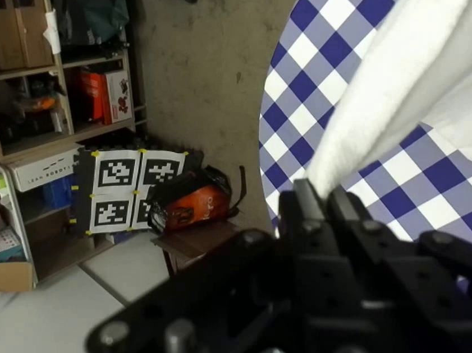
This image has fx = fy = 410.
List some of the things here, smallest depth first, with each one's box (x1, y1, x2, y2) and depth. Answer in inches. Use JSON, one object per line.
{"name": "cardboard box", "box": [8, 143, 81, 192], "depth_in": 76.4}
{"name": "orange black tool bag", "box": [147, 166, 246, 233], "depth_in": 77.9}
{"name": "red box", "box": [81, 71, 111, 124], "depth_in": 83.6}
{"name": "cardboard box", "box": [105, 69, 133, 124], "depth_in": 87.3}
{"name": "wooden shelf unit", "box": [18, 191, 112, 281], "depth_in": 90.7}

